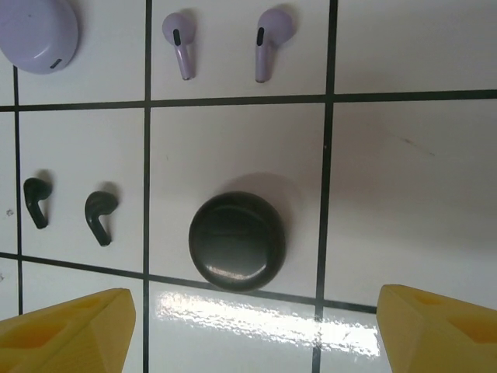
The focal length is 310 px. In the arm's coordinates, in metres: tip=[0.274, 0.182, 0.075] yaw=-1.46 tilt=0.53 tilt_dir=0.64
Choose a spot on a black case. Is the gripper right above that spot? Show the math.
Black case: at (237, 241)
Spot straight below the gripper: (286, 261)
Gap right in the image ≈ -0.022 m
Gap up in the image ≈ 0.010 m
Image right, in the arm's axes = (cos(yaw), sin(yaw)) = (cos(-1.46), sin(-1.46)) = (0.111, -0.994)
Image up, in the arm's axes = (-sin(yaw), cos(yaw)) = (0.994, 0.111)
Move = gap right · image right + gap up · image up = -0.022 · (0.111, -0.994) + 0.010 · (0.994, 0.111) = (0.007, 0.023) m
New position = tip + move = (0.274, 0.182) + (0.007, 0.023) = (0.281, 0.205) m
Distance to move = √(0.007² + 0.023²) = 0.024 m
Lined up (within 0.02 m)? 0.024 ≥ 0.02, so no
